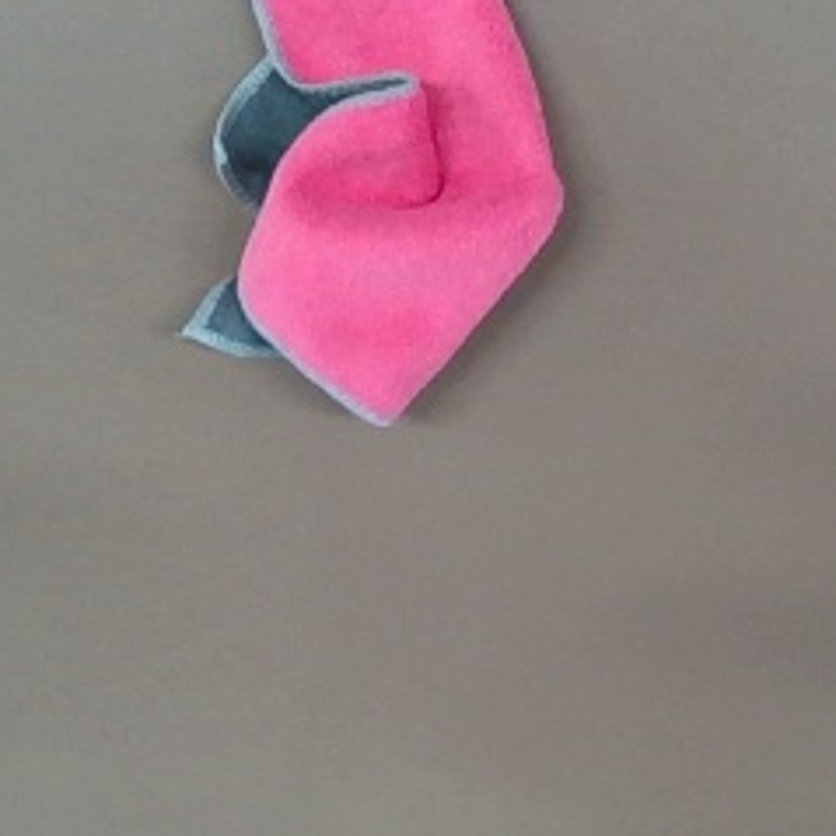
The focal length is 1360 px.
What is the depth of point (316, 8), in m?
0.534
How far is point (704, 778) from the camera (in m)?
0.638
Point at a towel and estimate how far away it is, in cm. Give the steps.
Location: (386, 166)
Endpoints: (214, 131), (555, 167)
Size in pixels = √((555 - 214)² + (167 - 131)²) = 343 px
True size ≈ 14.0 cm
Depth = focal length · true size / size in pixels = 1360 · 14.0 / 343 = 55.5 cm
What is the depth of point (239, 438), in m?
0.591
